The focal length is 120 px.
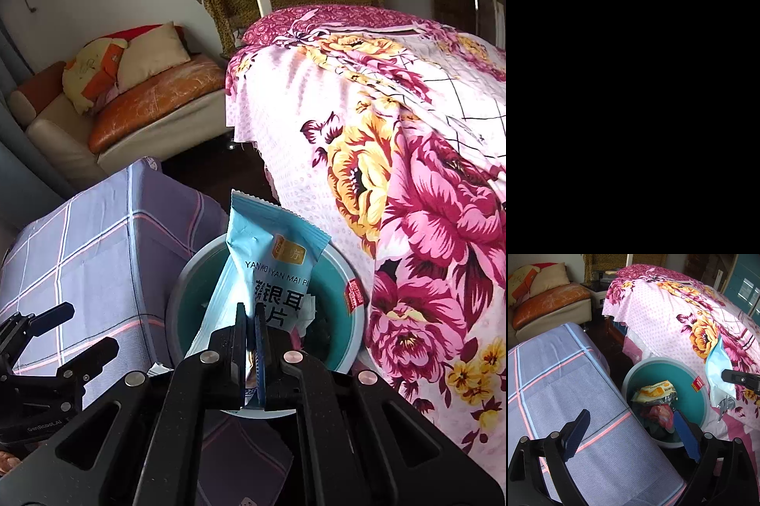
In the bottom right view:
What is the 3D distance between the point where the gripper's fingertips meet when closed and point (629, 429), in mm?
49

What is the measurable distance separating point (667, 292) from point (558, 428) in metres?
0.485

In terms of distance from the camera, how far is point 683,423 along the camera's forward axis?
0.294ft

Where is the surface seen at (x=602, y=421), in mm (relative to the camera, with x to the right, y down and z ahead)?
(-46, 61, 163)

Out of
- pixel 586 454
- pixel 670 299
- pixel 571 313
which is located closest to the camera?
pixel 586 454

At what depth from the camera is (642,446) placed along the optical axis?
0.152 metres

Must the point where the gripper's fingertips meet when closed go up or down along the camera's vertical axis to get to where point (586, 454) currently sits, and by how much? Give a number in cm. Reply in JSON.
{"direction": "down", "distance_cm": 6.9}

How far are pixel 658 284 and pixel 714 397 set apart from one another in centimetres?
43.9

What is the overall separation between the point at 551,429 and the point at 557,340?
20.5cm

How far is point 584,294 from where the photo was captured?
65.2cm

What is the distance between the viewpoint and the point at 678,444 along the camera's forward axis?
0.679 ft

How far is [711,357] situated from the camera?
155 millimetres

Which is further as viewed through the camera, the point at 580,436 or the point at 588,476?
the point at 588,476

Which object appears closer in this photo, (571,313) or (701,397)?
(701,397)

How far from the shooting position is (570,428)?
76mm

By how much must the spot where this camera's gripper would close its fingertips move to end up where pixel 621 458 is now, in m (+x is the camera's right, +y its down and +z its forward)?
(-0.013, 0.073, 0.008)

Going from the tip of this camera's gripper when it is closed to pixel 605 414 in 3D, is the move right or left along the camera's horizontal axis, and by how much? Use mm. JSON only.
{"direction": "left", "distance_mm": 39}

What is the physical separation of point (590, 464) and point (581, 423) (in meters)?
0.089

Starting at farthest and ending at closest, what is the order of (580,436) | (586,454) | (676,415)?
(586,454), (676,415), (580,436)

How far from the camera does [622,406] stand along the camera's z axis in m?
0.179

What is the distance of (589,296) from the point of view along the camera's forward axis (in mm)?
700

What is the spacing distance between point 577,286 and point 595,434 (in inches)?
42.41

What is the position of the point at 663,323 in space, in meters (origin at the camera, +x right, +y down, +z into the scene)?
(0.087, -0.168, 0.318)

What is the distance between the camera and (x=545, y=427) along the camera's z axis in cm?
13.8

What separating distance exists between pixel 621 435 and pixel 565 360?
6.85 inches

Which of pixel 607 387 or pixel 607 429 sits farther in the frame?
pixel 607 387

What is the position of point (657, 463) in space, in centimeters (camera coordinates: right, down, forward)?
(3.5, 12.2, 14.0)
